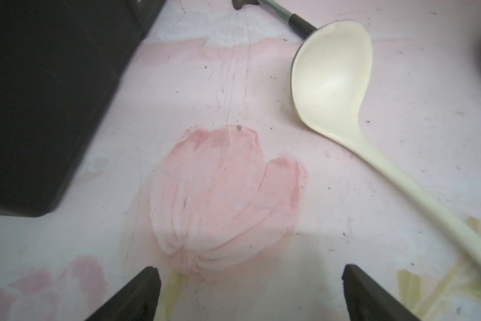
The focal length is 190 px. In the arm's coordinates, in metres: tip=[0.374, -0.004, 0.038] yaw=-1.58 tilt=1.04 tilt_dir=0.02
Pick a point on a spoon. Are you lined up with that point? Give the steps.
Spoon: pixel (333, 58)
Spot straight below the gripper: (252, 279)
Offset right in the image: about 0.064 m
Offset up in the image: about 0.133 m
Image right, in the arm's axes = (cos(yaw), sin(yaw)) = (cos(-1.58), sin(-1.58)) = (-0.009, -1.000)
Image up, in the arm's axes = (-sin(yaw), cos(yaw)) = (1.000, -0.009)
Move = offset right * image right + offset up * image up = 0.064 * (-0.009, -1.000) + 0.133 * (1.000, -0.009) = (0.132, -0.065) m
Target = tip + move = (0.374, -0.004) + (0.132, -0.065) = (0.506, -0.069) m
Distance to move = sqrt(0.132^2 + (-0.065)^2) = 0.147 m
Lined up (within 0.02 m)? 0.147 >= 0.02, so no
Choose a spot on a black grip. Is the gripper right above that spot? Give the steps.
Black grip: pixel (301, 26)
Spot straight below the gripper: (252, 279)
Offset right in the image: about 0.057 m
Offset up in the image: about 0.225 m
Image right, in the arm's axes = (cos(yaw), sin(yaw)) = (cos(-1.58), sin(-1.58)) = (-0.009, -1.000)
Image up, in the arm's axes = (-sin(yaw), cos(yaw)) = (1.000, -0.009)
Move = offset right * image right + offset up * image up = 0.057 * (-0.009, -1.000) + 0.225 * (1.000, -0.009) = (0.224, -0.059) m
Target = tip + move = (0.374, -0.004) + (0.224, -0.059) = (0.598, -0.063) m
Distance to move = sqrt(0.224^2 + (-0.059)^2) = 0.232 m
Lined up (within 0.02 m)? 0.232 >= 0.02, so no
